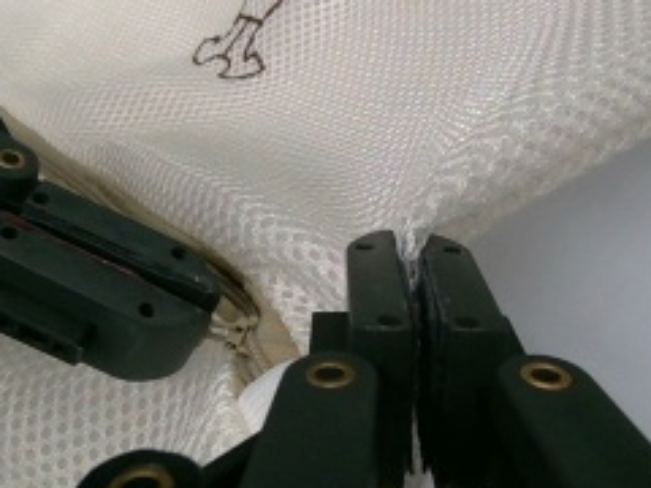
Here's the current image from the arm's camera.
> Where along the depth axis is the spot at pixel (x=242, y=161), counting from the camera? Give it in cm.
20.5 cm
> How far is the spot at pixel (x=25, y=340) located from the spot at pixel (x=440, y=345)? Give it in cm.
8.4 cm
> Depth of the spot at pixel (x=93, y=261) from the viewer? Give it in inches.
4.2 in
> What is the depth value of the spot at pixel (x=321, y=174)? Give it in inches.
7.8 in
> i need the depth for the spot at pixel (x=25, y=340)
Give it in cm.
11.7 cm
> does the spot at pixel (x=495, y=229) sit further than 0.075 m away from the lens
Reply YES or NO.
YES
